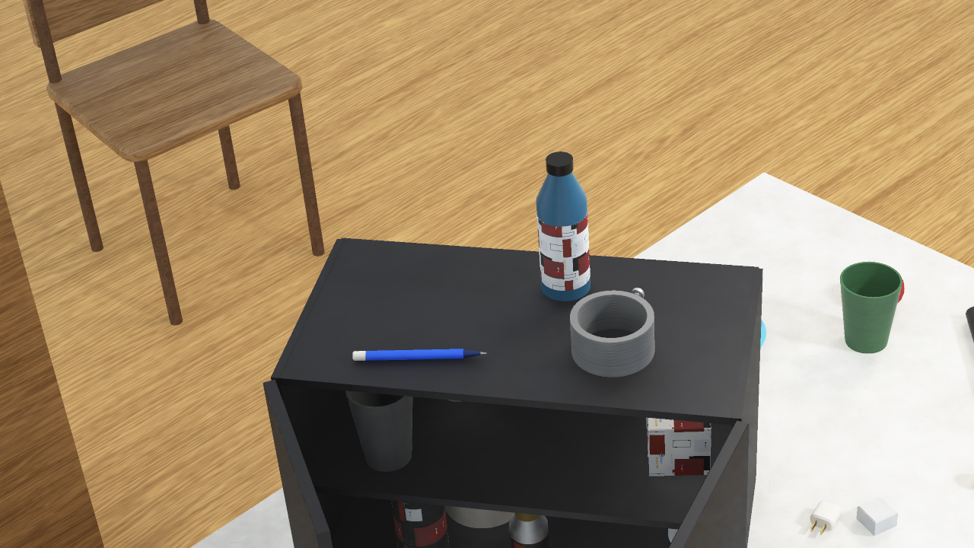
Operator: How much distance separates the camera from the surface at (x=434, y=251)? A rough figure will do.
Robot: 7 ft, roughly.
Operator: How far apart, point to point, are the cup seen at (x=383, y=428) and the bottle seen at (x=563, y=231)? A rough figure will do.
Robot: About 1 ft, straight-line.
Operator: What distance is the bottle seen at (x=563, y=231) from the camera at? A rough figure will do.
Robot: Around 6 ft.
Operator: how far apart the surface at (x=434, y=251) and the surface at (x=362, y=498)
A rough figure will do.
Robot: I'd say 1 ft.
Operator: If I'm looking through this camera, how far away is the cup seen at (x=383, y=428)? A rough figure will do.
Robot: That's 6 ft.
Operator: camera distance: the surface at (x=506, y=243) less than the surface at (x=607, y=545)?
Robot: No.
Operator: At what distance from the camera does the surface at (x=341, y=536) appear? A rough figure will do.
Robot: That's 7 ft.
